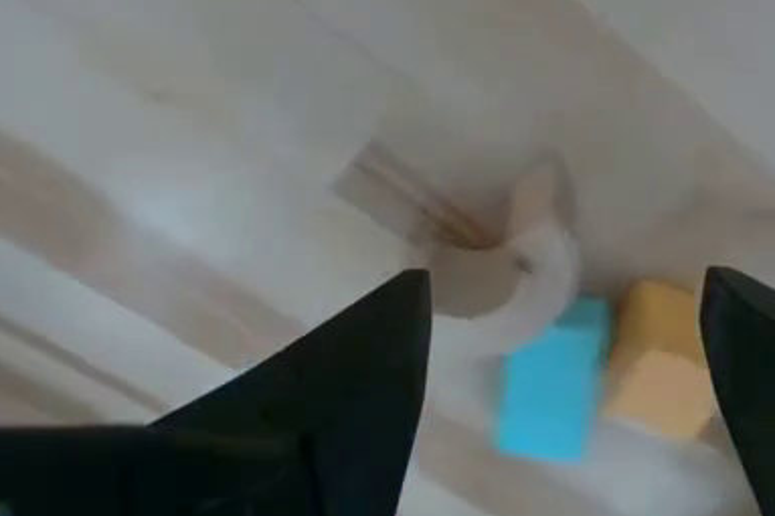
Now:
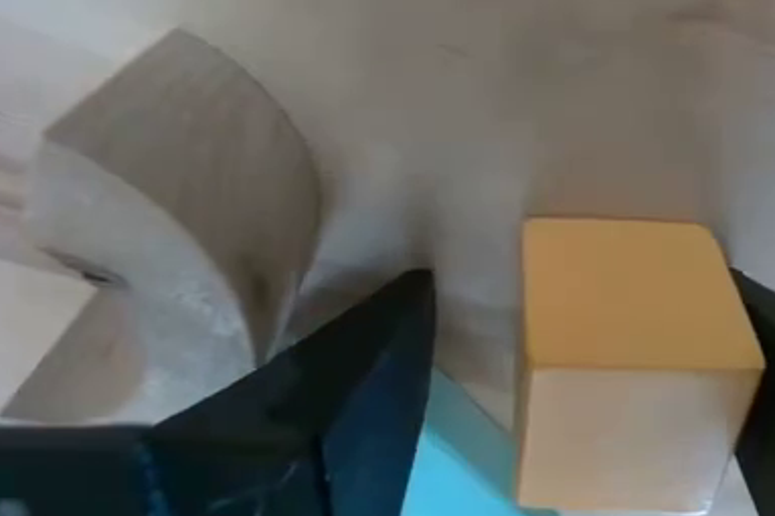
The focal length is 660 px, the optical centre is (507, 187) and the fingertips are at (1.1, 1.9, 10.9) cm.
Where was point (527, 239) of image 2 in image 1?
[643, 289]
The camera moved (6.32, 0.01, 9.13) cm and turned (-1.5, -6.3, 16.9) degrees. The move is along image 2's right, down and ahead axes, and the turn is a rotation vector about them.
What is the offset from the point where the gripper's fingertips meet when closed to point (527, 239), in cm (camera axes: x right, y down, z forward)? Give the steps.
In image 1: (643, 289)
Lens distortion: small
With the camera's turn undone = (643, 289) rotated by (1.5, 6.3, -16.9) degrees = (741, 219)
Parallax in x = 741 - 527 = 214 px
Pixels from centre = 741 - 507 = 234 px
Depth = (focal length · move right - pixels from centre · move ahead) / parallax = (660 · 6.32 - 234 · 9.13) / 214 = (4171.2 - 2136.42) / 214 = 2034.78 / 214 = 9.5 cm
Right of the camera = (x - centre x) · depth / focal length = (527 - 507) · 9.5 / 660 = 0.3 cm
Down from the camera = (y - centre y) · depth / focal length = (239 - 187) · 9.5 / 660 = 0.7 cm
Offset = (right, down, depth) - fingertips = (0.3, 0.7, 9.5) - (1.1, 1.9, 10.9) = (-0.8, -1.2, -1.4) cm
Between the fingers? maybe
